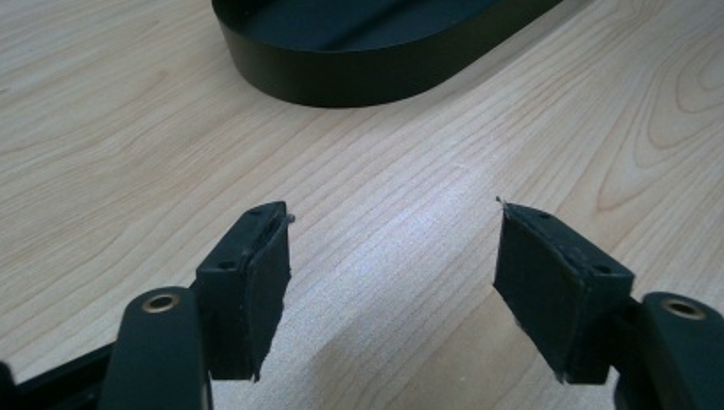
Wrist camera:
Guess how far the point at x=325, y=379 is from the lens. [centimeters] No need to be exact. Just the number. 12
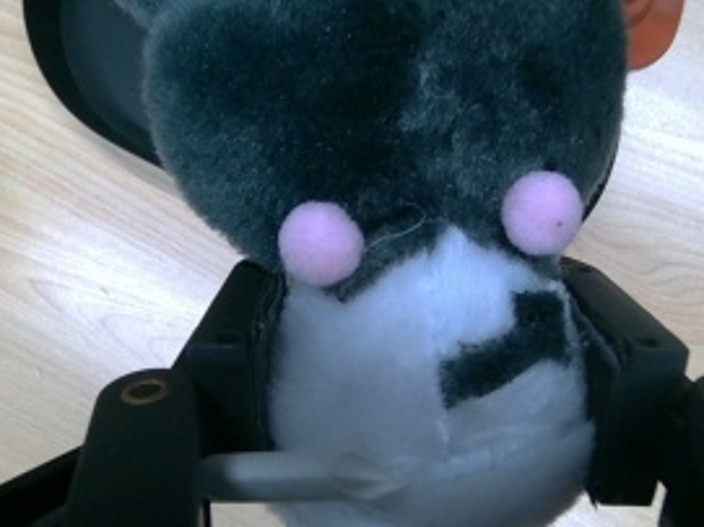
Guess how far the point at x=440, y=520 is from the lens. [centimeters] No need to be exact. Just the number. 7
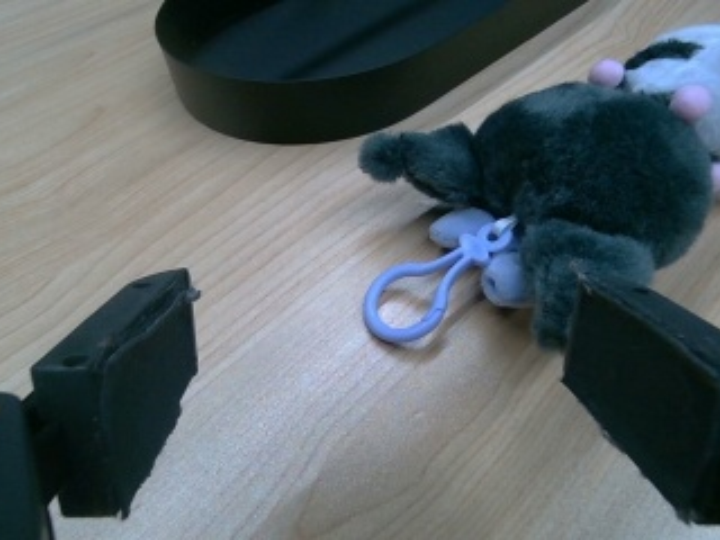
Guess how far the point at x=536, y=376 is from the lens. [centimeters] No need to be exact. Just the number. 14
